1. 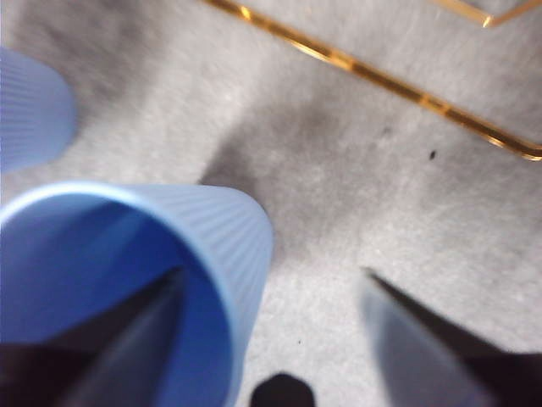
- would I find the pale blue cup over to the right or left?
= left
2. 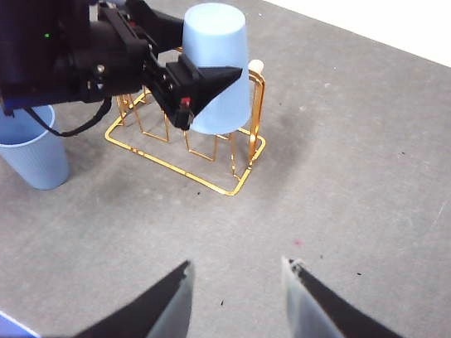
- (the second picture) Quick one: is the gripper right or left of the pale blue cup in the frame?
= right
